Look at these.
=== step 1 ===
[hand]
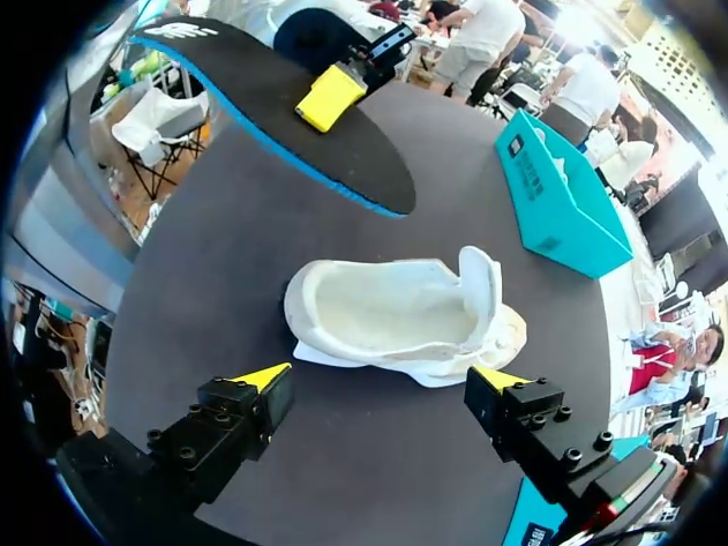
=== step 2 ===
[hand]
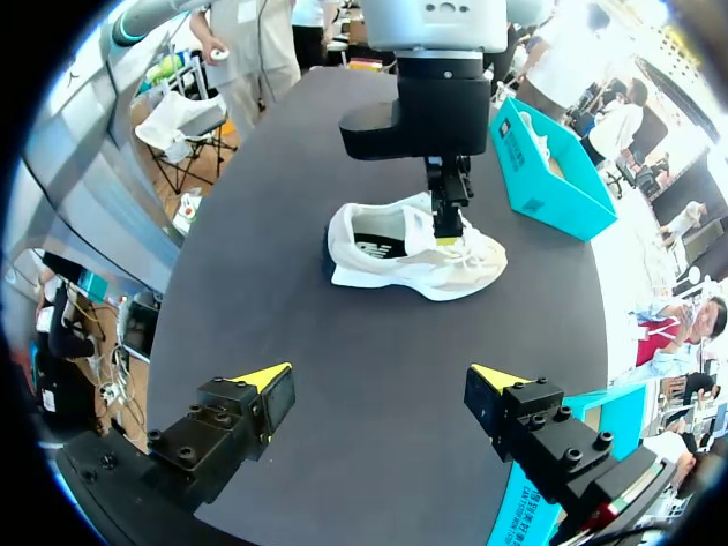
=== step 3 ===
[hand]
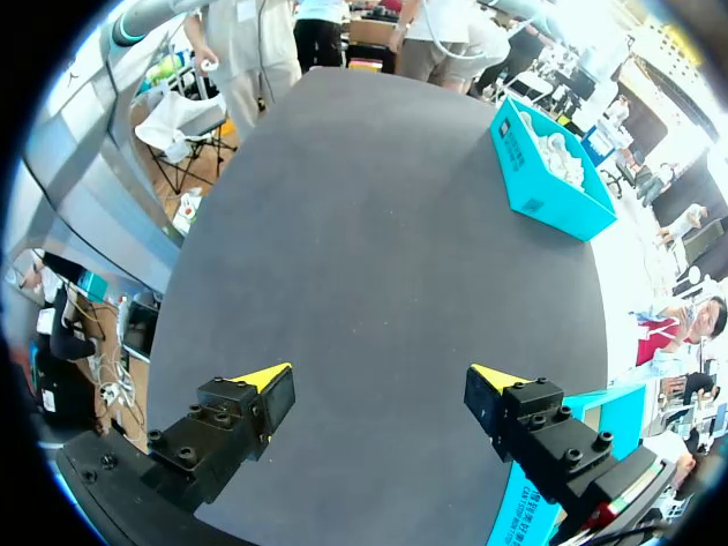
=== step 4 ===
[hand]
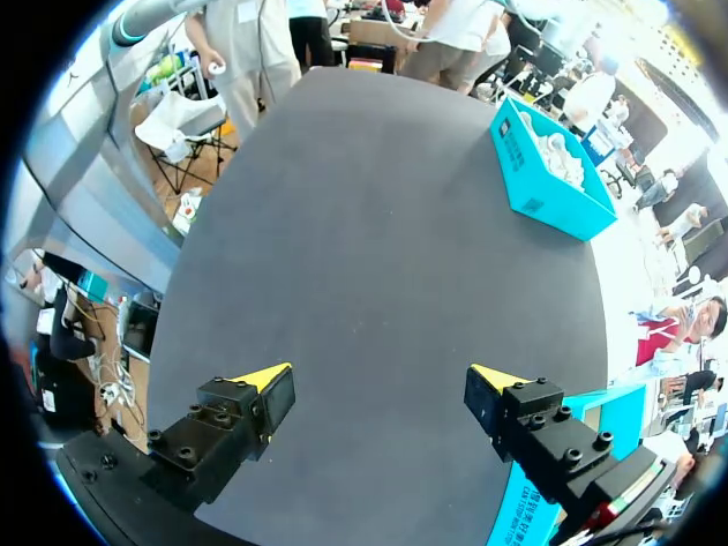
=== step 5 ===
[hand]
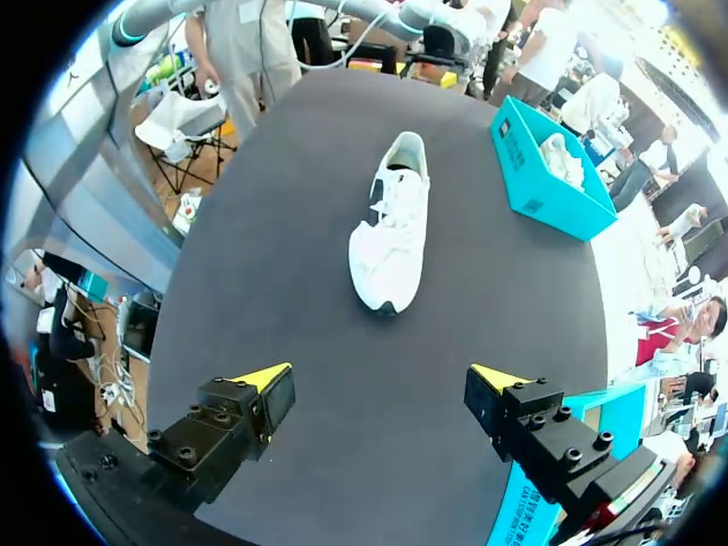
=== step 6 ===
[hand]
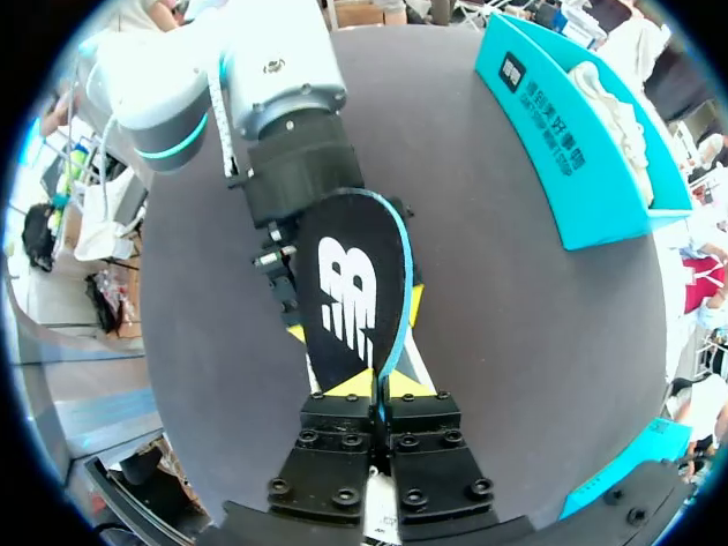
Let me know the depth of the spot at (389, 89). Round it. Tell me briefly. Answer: About 0.29 m from the camera.
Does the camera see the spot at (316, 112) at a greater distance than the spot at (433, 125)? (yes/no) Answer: No.
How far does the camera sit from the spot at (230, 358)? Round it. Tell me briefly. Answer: 0.25 m from the camera.
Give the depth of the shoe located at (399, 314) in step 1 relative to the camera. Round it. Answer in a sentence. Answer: The camera is 0.23 m from the shoe located at (399, 314) in step 1.
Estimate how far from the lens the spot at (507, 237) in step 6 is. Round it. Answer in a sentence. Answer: I'd estimate 0.24 m.
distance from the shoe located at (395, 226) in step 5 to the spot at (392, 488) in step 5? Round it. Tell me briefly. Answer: About 0.39 m apart.
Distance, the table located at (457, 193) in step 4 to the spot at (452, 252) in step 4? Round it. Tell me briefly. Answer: Around 0.15 m, point to point.
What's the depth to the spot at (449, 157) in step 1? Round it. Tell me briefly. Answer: Roughly 0.45 m.
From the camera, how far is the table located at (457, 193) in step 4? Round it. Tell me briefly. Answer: About 0.46 m from the camera.
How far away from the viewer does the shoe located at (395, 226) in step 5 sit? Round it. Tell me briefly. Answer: Depth: 0.33 m.
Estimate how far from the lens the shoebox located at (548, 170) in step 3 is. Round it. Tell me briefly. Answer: Depth: 0.34 m.
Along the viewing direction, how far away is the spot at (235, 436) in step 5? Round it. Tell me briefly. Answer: 0.05 m or so.
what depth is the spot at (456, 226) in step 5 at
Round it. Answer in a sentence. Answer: It's 0.43 m away.
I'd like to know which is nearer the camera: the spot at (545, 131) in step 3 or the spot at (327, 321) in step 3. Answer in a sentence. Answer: The spot at (327, 321) in step 3 is nearer the lens.
